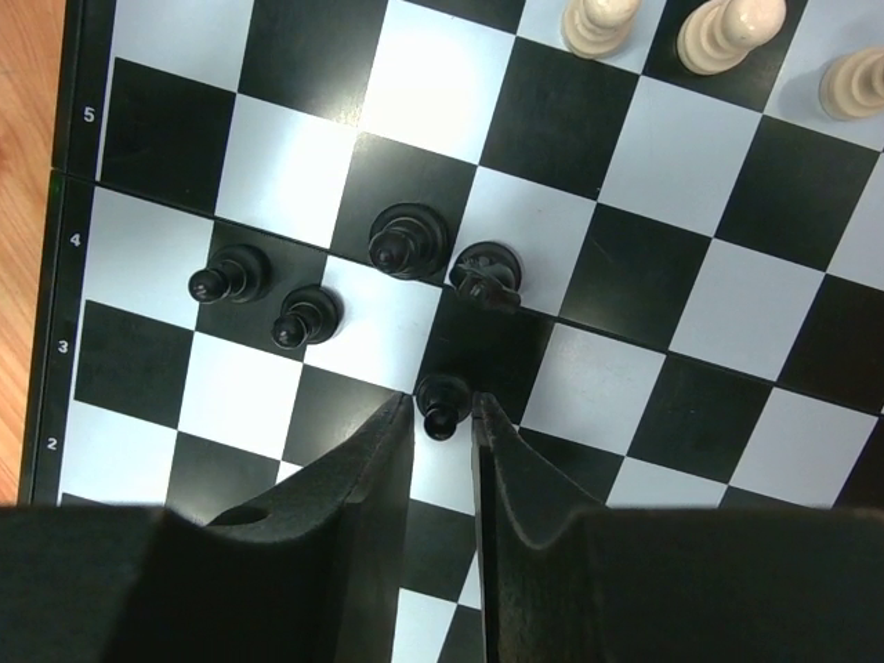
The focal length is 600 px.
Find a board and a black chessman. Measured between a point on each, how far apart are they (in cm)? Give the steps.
Board: pixel (774, 348), depth ≈ 15.9 cm
Black chessman: pixel (408, 231), depth ≈ 14.4 cm
Offset across the image ≈ 10.1 cm
Depth offset = 15.9 − 14.4 = 1.5 cm
Straight-line distance = √(offset across the image² + depth offset²) = √(10.1² + 1.5²) = 10.2 cm
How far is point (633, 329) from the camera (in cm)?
15.8
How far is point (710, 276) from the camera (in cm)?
15.4
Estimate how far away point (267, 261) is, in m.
0.157
